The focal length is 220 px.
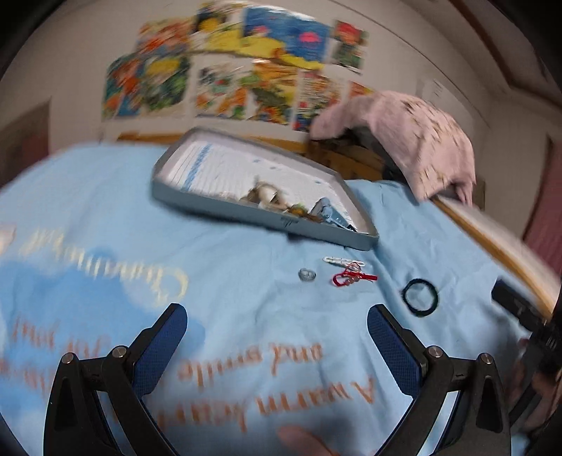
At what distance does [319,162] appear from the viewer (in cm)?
114.5

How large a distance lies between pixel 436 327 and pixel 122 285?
0.32 metres

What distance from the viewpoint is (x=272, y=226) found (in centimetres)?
28.2

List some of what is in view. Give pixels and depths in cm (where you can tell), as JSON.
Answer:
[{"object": "red cord bracelet", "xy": [351, 277]}, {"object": "black hair tie", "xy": [420, 297]}, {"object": "white hairpin", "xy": [337, 260], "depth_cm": 28.8}, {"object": "grey tray", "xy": [218, 207], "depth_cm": 25.1}, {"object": "silver ring", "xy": [306, 274]}]

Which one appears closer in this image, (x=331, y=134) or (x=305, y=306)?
(x=305, y=306)

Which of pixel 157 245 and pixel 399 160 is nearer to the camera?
pixel 157 245

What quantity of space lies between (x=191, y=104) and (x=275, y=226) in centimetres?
101.5

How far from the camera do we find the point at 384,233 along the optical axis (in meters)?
0.36

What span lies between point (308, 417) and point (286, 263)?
17.9 centimetres

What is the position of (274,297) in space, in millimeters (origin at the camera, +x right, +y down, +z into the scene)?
(-3, 52, 212)

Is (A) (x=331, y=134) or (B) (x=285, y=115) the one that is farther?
(B) (x=285, y=115)

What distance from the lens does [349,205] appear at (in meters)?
0.42

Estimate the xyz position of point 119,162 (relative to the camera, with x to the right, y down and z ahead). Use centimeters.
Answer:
(-23.4, -12.3, 24.0)

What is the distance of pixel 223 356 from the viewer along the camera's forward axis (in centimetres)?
13.6

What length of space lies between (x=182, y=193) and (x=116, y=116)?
1.11m

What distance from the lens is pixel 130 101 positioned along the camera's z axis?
2.444ft

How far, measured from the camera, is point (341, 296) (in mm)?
225

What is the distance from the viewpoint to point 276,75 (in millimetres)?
894
